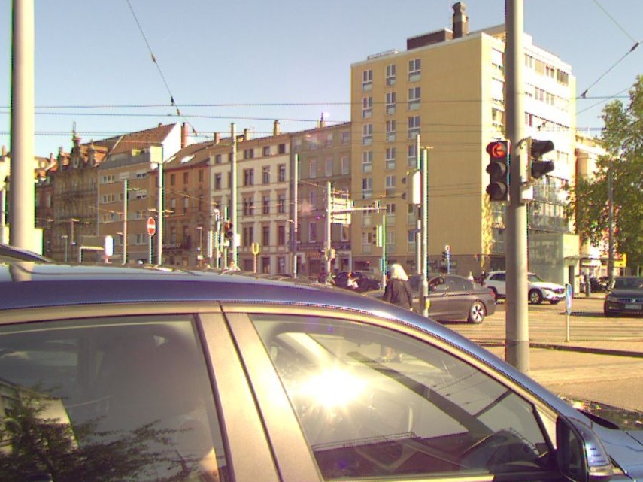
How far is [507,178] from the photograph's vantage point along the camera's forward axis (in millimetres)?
10299

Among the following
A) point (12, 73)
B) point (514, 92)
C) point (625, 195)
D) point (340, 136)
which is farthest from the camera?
point (340, 136)

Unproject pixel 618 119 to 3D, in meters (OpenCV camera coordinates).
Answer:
(28.30, -11.03, 70.67)

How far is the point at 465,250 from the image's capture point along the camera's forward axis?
2695 inches

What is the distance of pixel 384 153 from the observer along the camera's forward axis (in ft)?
247

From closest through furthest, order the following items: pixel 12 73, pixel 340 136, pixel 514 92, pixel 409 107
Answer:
pixel 12 73 < pixel 514 92 < pixel 409 107 < pixel 340 136

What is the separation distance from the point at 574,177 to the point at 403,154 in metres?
16.5

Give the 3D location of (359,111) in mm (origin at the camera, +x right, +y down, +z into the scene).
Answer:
(3987, -12975, 77723)

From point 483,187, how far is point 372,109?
67079 millimetres

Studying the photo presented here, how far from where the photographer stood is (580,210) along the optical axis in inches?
2533

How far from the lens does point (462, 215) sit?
225 feet

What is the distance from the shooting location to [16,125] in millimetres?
8435

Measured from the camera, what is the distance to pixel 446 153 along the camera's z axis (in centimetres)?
7012

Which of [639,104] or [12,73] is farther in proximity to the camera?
[639,104]

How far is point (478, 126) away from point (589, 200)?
11747 millimetres

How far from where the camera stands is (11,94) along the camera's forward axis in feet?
27.7

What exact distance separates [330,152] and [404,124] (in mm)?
9974

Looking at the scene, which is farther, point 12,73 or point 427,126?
point 427,126

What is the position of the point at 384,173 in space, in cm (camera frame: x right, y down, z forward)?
(642, -659, 7529)

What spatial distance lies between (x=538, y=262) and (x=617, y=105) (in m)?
26.3

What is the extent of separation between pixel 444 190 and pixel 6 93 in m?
63.6

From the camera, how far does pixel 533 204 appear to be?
73.2 metres

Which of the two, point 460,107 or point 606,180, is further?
point 460,107
